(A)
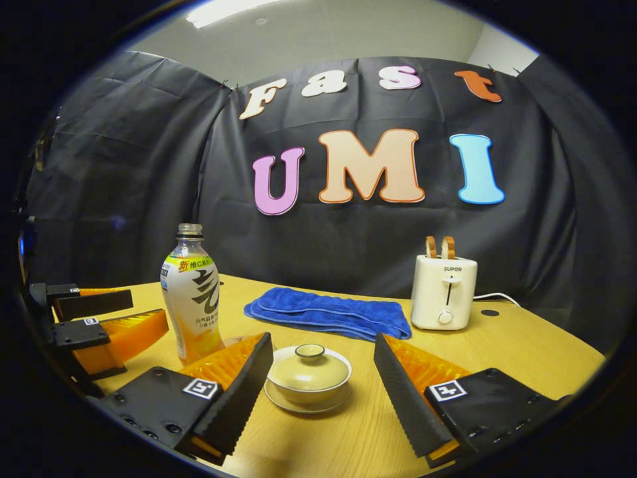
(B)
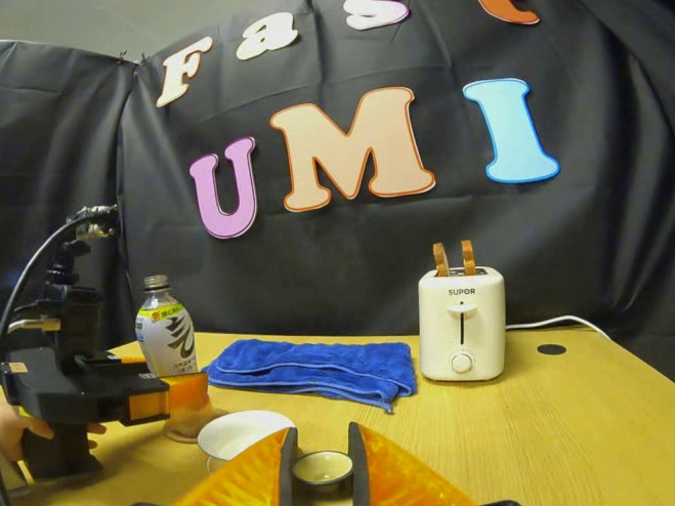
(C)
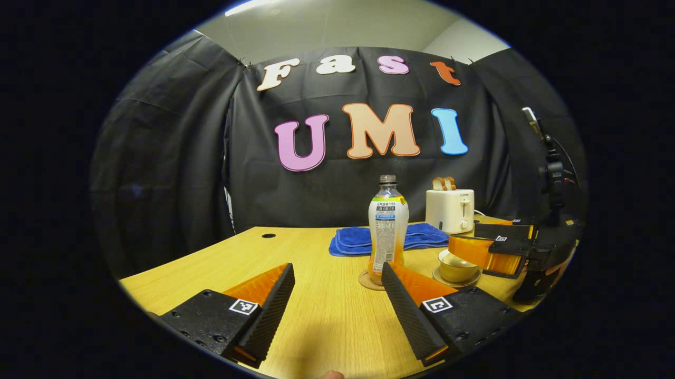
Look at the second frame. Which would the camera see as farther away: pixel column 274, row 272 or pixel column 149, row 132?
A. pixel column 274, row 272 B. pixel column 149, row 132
B

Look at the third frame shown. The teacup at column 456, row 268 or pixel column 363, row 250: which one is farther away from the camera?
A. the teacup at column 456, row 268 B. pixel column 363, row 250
B

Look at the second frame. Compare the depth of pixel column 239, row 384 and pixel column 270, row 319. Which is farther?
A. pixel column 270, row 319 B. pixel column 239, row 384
A

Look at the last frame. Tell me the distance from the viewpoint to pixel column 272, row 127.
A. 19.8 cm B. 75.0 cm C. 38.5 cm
B

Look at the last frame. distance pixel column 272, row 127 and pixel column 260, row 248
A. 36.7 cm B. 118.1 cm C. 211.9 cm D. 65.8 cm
D

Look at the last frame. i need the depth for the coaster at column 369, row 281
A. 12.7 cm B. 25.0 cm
B

